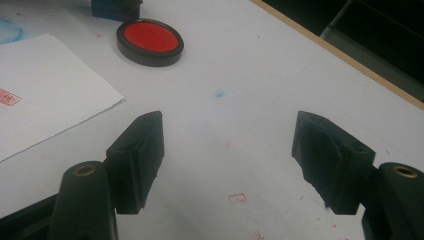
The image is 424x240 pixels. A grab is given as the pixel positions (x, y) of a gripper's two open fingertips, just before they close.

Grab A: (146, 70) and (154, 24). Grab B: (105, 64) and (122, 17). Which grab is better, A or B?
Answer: A

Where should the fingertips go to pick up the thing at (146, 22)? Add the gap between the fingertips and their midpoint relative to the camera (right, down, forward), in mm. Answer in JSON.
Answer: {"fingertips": [[105, 36], [191, 52]], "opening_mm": 89, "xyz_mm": [-66, -80, 233]}

